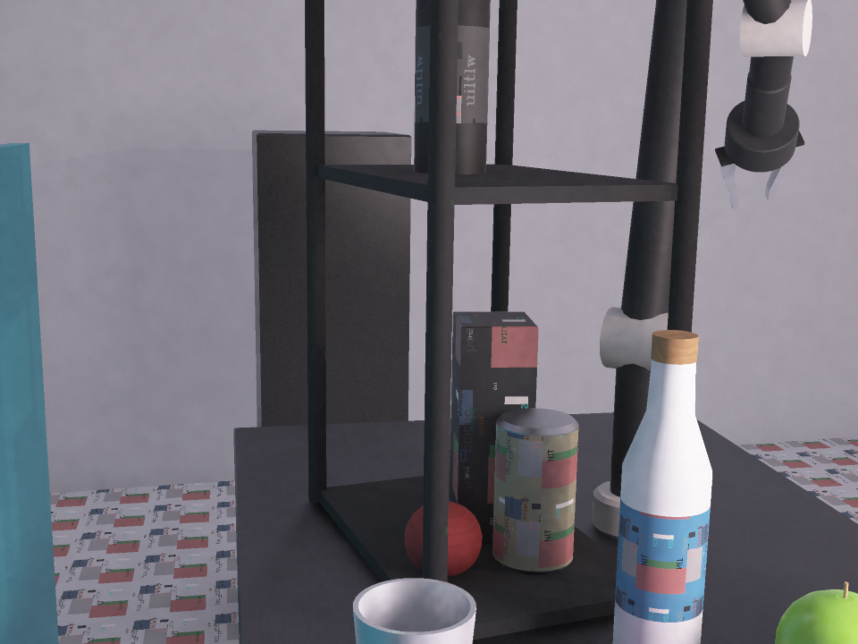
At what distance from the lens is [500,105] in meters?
1.008

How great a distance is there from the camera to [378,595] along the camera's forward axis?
57.2cm

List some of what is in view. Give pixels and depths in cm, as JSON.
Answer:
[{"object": "bottle", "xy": [664, 507], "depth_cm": 68.2}]

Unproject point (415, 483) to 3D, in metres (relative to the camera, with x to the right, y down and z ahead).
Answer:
(-0.014, 0.161, 1.036)

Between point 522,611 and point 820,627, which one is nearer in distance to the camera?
point 820,627

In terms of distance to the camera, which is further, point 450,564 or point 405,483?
point 405,483

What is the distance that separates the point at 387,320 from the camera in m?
2.069

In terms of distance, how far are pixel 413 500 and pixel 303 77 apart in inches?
88.11

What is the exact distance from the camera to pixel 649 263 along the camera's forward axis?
0.907 m

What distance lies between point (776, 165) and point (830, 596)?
2.102 feet

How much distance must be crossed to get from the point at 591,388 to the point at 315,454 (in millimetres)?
2525

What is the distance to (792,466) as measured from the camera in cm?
340.7

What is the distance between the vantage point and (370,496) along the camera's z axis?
0.998 metres

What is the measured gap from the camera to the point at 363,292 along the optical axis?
2.048 m

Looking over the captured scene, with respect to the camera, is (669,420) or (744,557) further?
(744,557)

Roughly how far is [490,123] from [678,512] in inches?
102.59

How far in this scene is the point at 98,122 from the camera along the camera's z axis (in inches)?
114.31

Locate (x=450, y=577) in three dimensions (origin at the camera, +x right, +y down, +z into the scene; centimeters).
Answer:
(1.7, 20.3, 82.6)
